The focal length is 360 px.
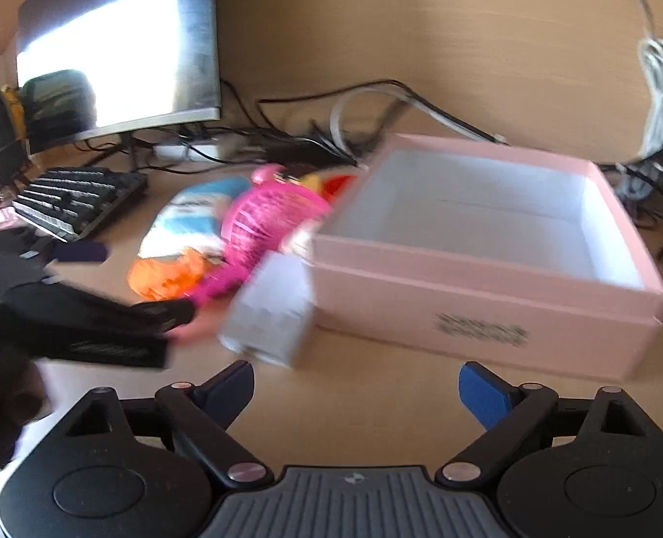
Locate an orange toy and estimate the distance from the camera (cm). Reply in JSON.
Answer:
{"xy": [163, 276], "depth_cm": 26.4}

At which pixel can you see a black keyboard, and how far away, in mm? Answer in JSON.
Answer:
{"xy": [75, 197], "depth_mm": 417}

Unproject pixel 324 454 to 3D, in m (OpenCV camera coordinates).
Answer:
(-0.005, 0.090, 0.161)

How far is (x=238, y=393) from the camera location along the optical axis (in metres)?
0.112

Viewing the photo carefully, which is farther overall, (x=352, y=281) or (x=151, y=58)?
(x=151, y=58)

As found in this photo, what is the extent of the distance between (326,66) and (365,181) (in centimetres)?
25.8

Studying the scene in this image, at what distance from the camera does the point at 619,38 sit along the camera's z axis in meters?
0.225

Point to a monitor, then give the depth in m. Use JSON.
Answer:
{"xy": [120, 56], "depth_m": 0.439}

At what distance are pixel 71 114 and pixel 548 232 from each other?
85.1cm

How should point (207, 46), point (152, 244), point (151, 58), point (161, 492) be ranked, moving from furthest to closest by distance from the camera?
1. point (151, 58)
2. point (207, 46)
3. point (152, 244)
4. point (161, 492)

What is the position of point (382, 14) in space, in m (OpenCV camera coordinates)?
(0.055, -0.304, 0.356)

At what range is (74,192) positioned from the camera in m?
0.436

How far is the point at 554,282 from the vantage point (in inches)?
5.57

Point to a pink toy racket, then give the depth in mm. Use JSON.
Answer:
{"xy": [271, 217], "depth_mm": 280}

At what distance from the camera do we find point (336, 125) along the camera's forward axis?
396 mm

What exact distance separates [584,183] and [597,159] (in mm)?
102

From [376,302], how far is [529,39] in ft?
1.083

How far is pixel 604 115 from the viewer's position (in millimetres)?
281

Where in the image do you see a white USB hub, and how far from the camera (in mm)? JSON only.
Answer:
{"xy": [271, 319], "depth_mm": 223}

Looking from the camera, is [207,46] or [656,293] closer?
[656,293]

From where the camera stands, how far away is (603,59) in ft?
0.817

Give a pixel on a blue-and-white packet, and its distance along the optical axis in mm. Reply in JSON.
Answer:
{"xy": [187, 217], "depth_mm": 302}

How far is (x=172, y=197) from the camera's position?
436mm
